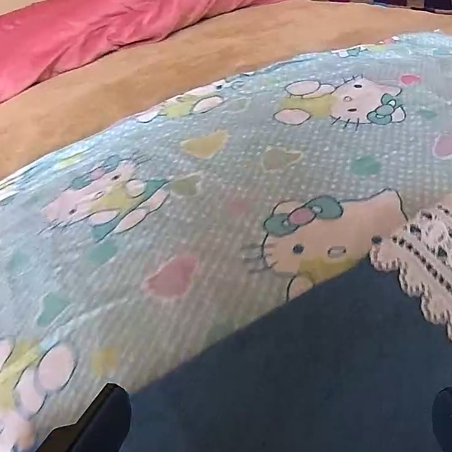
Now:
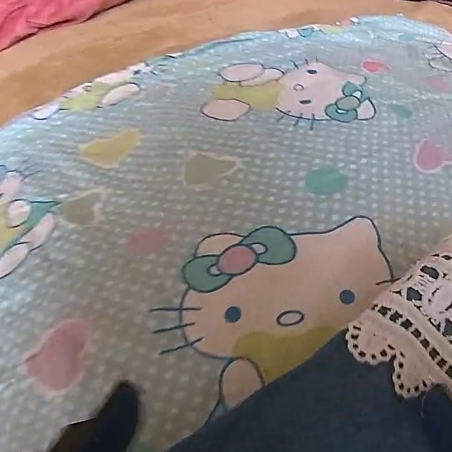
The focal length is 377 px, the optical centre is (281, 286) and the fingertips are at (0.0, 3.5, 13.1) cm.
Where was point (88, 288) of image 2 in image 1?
[195, 235]
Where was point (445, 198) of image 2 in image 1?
out of view
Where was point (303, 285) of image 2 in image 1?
[347, 232]
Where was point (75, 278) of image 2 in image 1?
[184, 229]
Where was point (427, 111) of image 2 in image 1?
[449, 113]
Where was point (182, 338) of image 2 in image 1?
[263, 263]
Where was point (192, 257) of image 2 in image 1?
[270, 215]
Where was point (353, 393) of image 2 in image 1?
[372, 290]
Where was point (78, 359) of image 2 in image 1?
[189, 278]
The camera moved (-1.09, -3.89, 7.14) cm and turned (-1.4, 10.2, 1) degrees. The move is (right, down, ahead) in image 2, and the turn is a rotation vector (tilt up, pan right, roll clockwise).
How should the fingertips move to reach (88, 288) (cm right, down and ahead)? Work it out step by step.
In image 1: (195, 235)
Lens distortion: significant, but it mostly cancels in the depth
Without the rotation = (195, 235) rotated by (1.4, -10.2, -1) degrees = (119, 224)
Disparity in y = 224 − 288 = -64 px
Pixels from centre = 224 − 286 = -62 px
Depth = (focal length × move down − pixels from centre × move ahead) ÷ disparity = (377 × (-3.89) − (-62) × 7.14) ÷ (-64) = (-1466.53 − (-442.68)) ÷ (-64) = -1023.85 ÷ (-64) = 16.0 cm
Right of the camera ≈ -9.0 cm
Down from the camera ≈ 0.1 cm
From the fingertips = (right, down, depth) − fingertips = (-9.0, 0.1, 16.0) − (0.0, 3.5, 13.1) = (-9.0, -3.4, 2.9) cm
Between the fingers? no
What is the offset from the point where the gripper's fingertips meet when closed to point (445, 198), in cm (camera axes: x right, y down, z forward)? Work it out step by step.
In image 1: out of view, so can't triangulate
Depth by eye ≈ 18.9 cm
Right of the camera ≈ 9.0 cm
Down from the camera ≈ -4.8 cm
From the fingertips = (right, down, depth) − fingertips = (9.0, -4.8, 18.9) − (0.0, 3.5, 13.1) = (9.0, -8.3, 5.8) cm
Between the fingers? no
